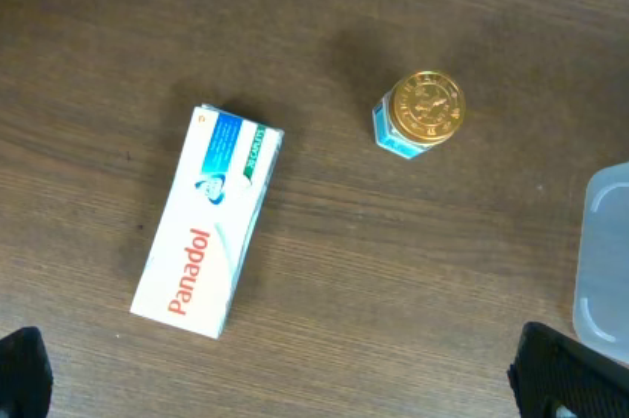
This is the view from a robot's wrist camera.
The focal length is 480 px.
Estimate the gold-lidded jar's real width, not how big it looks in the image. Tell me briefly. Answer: Just about 3.8cm.
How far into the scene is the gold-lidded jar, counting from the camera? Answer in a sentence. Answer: The gold-lidded jar sits about 25.5cm away.
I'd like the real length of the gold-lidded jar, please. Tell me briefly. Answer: Best guess, 5.6cm.
